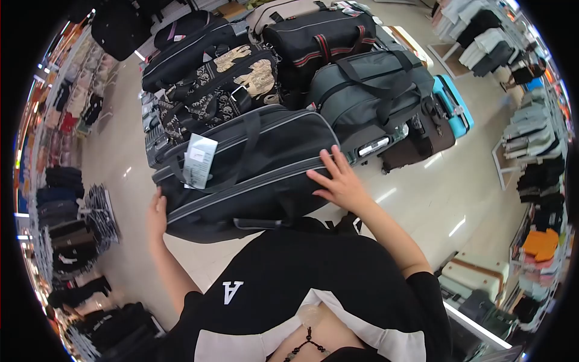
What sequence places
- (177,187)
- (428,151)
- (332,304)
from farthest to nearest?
(428,151) → (177,187) → (332,304)

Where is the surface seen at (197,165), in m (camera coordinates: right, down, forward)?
(-0.227, -0.040, 0.373)

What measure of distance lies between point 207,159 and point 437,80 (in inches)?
48.52

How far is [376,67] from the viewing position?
43.0 centimetres

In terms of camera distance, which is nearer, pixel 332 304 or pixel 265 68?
pixel 332 304

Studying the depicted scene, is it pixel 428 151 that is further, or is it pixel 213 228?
pixel 428 151

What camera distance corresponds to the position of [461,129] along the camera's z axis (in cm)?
71.6

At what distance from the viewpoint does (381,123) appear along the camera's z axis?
1.376ft

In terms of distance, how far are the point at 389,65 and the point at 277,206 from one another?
520mm

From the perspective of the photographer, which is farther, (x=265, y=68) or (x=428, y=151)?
(x=428, y=151)

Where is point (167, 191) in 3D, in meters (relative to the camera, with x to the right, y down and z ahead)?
(-0.353, 0.022, 0.409)

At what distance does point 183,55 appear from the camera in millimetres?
492

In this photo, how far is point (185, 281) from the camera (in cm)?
31.3

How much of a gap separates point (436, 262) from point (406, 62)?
1.755m

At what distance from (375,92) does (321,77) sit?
153 millimetres

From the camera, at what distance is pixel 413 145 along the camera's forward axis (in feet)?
2.612

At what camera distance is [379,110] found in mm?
424

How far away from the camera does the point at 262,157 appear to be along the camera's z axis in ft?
1.370

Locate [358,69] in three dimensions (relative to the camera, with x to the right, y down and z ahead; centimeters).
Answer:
(17.6, -33.1, 44.2)

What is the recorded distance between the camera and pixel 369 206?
374 millimetres

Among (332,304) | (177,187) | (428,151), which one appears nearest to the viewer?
(332,304)

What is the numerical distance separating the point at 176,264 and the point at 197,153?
261 mm

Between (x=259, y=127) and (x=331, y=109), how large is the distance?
0.192 metres
